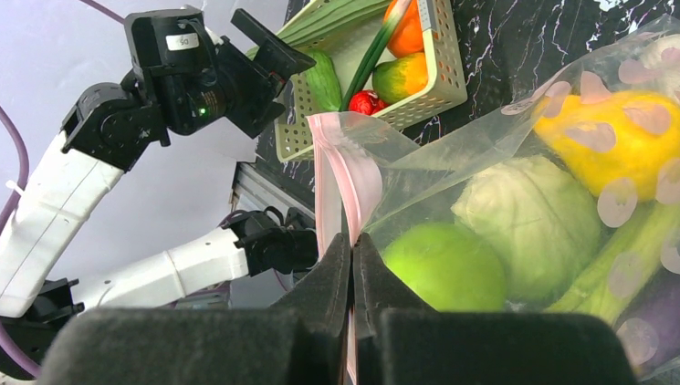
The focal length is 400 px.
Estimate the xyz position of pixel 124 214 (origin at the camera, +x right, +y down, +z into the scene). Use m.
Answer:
(-0.409, 0.042, 0.770)

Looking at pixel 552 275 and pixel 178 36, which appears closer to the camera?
pixel 552 275

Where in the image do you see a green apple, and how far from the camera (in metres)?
(444, 266), 0.204 metres

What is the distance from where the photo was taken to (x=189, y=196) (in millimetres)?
831

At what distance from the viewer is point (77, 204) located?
38.4cm

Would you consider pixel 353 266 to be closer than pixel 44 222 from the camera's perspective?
Yes

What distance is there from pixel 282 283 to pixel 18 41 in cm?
54.8

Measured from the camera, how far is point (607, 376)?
30mm

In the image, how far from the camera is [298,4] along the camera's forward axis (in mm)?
733

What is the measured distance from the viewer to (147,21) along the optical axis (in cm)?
38.1

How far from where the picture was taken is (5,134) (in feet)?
2.04

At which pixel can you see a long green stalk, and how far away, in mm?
(645, 239), 229 mm

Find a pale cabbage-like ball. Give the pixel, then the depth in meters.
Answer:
[527, 221], 0.217 meters

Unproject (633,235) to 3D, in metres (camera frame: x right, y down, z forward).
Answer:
(0.178, 0.026, 0.230)

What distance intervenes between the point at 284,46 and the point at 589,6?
12.85 inches

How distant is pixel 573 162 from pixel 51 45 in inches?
28.48

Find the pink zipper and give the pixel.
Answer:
[352,171]

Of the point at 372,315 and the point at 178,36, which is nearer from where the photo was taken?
the point at 372,315

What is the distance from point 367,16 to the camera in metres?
0.53

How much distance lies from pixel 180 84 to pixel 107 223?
0.47 meters

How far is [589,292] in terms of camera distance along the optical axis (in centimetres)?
21.9
